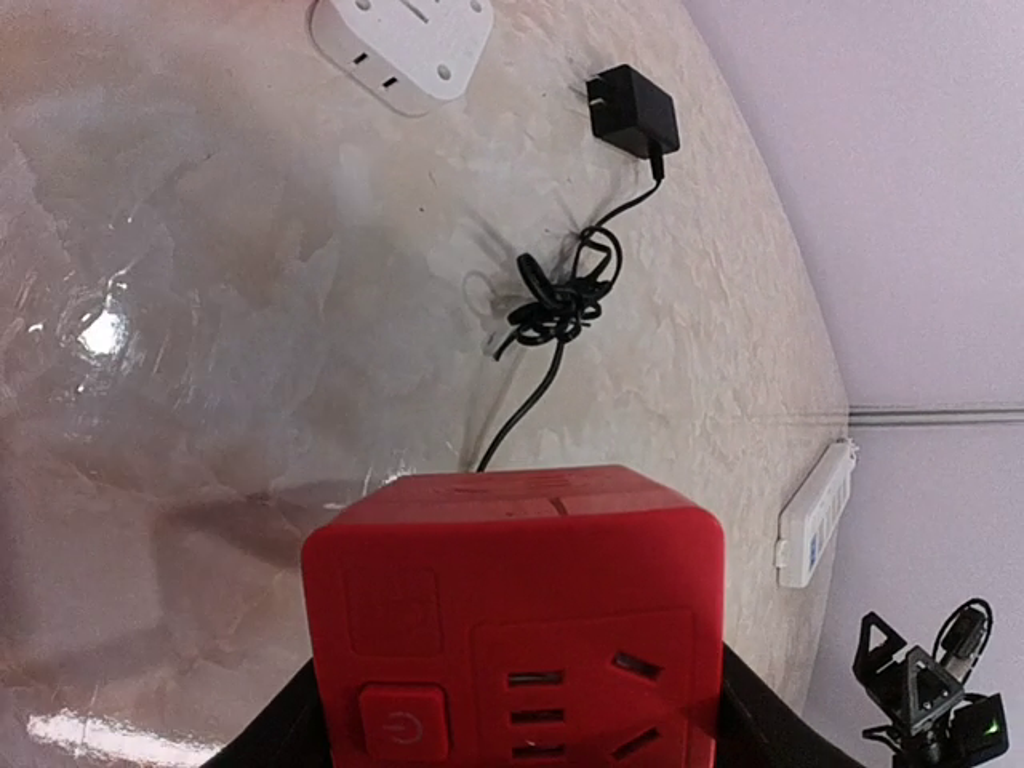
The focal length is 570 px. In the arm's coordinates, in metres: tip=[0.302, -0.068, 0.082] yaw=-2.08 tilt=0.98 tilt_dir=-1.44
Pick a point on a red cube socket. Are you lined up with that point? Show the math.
Red cube socket: at (512, 616)
Spot straight below the gripper: (312, 584)
Error right in the picture ≈ -0.022 m (as if seen from straight overhead; perspective puts the point's pixel right of the landing spot)
Error up in the picture ≈ 0.020 m (as if seen from straight overhead; perspective puts the point's pixel below the landing spot)
Picture right, in the arm's axes = (cos(yaw), sin(yaw)) = (cos(-2.08), sin(-2.08)) = (-0.487, -0.873)
Picture up, in the arm's axes = (-sin(yaw), cos(yaw)) = (0.873, -0.487)
Move = error right · picture right + error up · picture up = -0.022 · (-0.487, -0.873) + 0.020 · (0.873, -0.487) = (0.028, 0.009) m
Goal = tip + move = (0.302, -0.068) + (0.028, 0.009) = (0.330, -0.059) m
Length of the move = √(0.028² + 0.009²) = 0.029 m
Lined up (within 0.02 m)? 0.029 ≥ 0.02, so no
